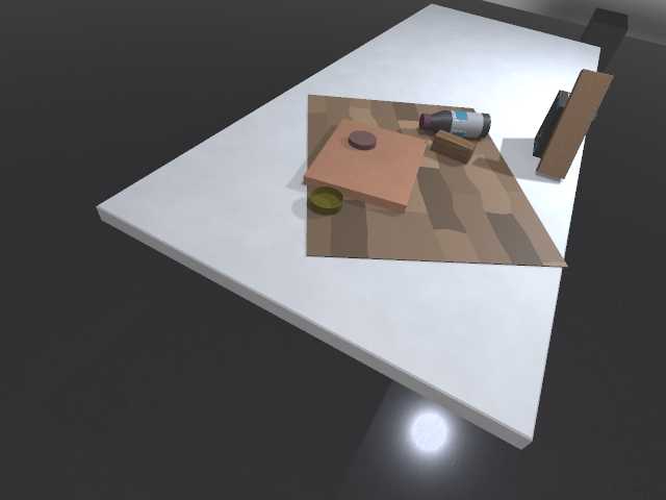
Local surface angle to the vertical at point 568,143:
27°
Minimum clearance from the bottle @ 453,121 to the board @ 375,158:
3.7 centimeters
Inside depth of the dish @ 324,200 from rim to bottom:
1.2 centimeters
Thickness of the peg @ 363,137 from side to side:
4.9 centimeters
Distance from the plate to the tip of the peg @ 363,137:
1.0 centimeters
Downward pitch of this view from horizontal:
46°
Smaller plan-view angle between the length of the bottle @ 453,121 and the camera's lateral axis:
3°
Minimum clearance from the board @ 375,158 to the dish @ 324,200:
0.5 centimeters
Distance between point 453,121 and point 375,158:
19.5 centimeters
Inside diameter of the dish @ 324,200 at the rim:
4.9 centimeters
